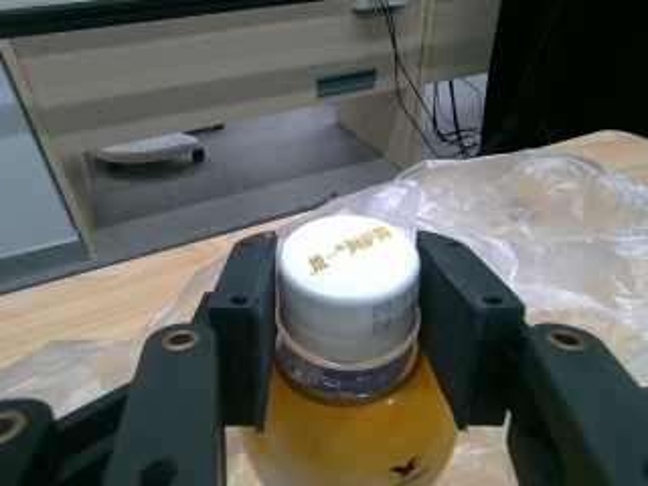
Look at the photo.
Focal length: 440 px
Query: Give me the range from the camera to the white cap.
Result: 77 millimetres from the camera.
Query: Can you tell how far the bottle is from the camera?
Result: About 80 millimetres.
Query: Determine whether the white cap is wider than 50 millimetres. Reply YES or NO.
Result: NO
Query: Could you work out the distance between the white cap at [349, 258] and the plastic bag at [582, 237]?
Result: I get 151 millimetres.
